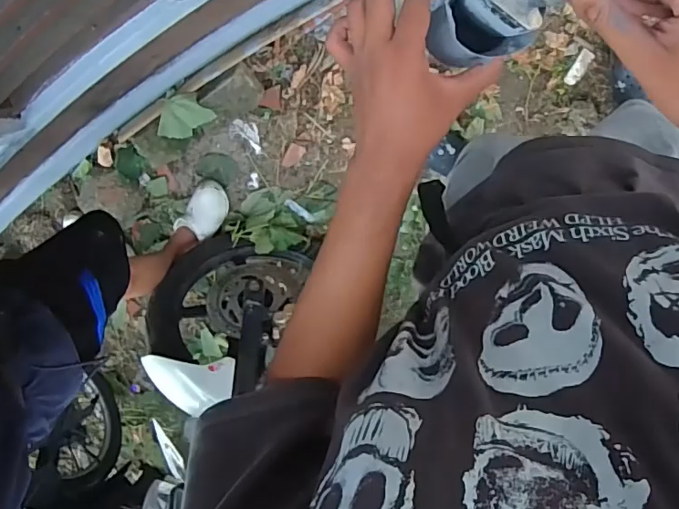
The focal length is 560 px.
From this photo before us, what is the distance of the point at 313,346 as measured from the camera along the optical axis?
0.443 metres

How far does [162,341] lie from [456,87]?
41.11 inches

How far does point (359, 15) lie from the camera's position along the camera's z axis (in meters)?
0.387

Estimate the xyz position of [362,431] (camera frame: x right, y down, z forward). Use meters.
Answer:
(0.011, 0.092, 0.284)

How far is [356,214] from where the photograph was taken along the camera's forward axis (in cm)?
43.1

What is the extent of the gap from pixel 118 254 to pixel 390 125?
2.546 feet

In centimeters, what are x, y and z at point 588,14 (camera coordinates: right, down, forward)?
(11.5, -12.0, 23.5)

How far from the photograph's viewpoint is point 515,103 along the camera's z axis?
135.4cm

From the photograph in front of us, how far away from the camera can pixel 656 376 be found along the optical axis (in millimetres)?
239

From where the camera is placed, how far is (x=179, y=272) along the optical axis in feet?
4.608

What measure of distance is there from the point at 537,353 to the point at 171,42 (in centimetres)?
100.7

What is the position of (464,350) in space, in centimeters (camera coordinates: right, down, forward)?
(7.5, 5.8, 32.9)

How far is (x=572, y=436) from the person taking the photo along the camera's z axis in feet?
0.790

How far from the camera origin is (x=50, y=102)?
36.04 inches

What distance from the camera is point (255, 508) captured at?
0.302 metres
